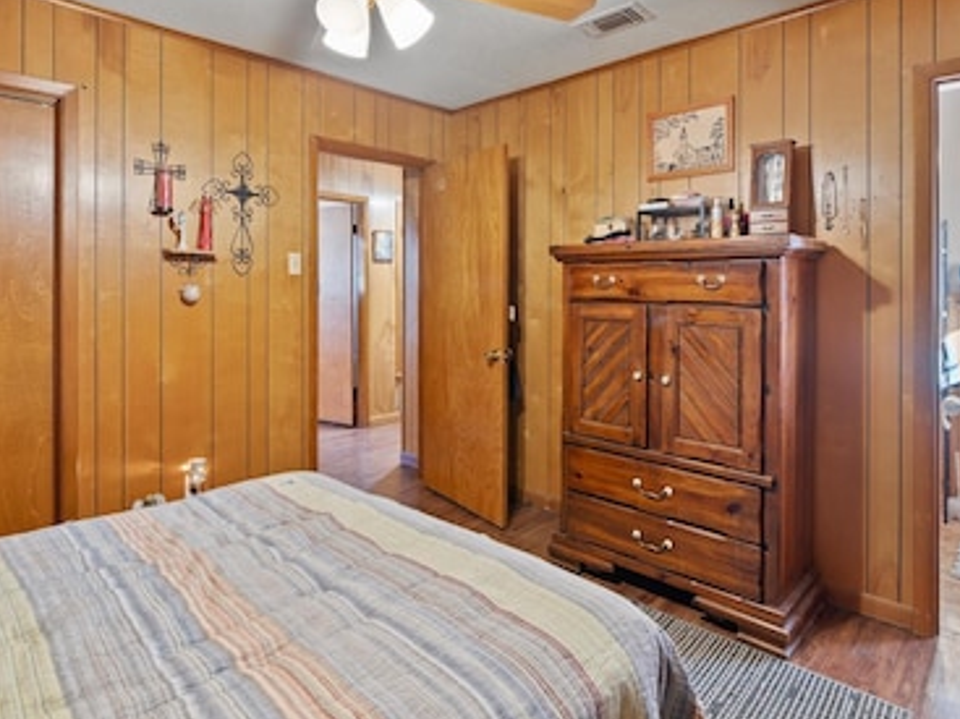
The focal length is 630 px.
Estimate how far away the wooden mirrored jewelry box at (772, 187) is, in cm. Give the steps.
Endpoints: (773, 140), (771, 234)
Real size ≈ 38.1 cm
Apparent size = sqrt((773 - 771)^2 + (234 - 140)^2) = 94 px
Depth = focal length * real size / apparent size = 630 * 38.1 / 94 = 255.4 cm
